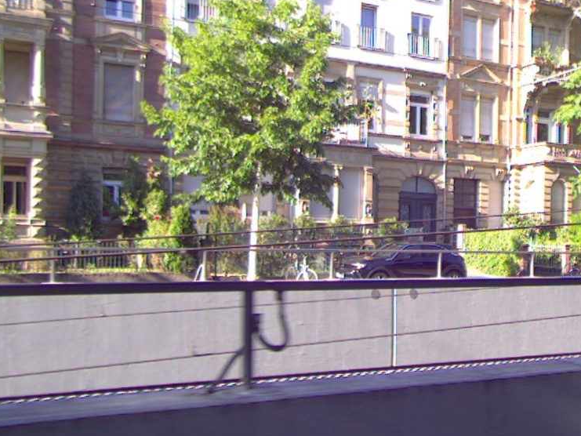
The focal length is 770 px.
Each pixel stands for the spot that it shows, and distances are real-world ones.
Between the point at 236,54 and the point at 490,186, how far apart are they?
18398 millimetres

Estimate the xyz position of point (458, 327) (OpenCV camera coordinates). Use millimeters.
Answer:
(2879, 1800, 12906)

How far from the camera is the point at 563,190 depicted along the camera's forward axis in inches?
1367

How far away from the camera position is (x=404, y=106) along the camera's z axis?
112 feet

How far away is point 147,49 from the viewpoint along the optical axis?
30.1 m

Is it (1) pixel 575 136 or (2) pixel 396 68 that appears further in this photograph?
(1) pixel 575 136

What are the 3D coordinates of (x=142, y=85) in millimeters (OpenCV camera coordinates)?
(-5318, -4680, 29921)

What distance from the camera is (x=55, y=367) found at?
10.6 meters

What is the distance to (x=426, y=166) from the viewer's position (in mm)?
34397

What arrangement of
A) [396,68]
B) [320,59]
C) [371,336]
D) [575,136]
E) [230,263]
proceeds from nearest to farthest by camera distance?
[371,336], [320,59], [230,263], [396,68], [575,136]

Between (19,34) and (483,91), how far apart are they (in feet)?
65.1

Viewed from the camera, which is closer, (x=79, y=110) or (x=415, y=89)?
(x=79, y=110)

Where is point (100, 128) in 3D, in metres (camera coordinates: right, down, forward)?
(-6.66, -3.11, 29.40)

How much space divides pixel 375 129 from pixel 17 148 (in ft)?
46.3

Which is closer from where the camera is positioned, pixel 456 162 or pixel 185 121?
pixel 185 121

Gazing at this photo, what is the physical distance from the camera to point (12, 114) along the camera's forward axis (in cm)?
2654

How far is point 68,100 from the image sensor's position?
29.0m

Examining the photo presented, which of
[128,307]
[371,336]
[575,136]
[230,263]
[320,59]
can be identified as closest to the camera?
[128,307]

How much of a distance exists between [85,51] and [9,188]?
8.43 meters

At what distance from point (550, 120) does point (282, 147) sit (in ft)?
70.7

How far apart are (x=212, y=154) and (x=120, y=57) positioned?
10.6 meters

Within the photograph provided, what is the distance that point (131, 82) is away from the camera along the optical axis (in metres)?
29.8

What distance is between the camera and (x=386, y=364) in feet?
40.9
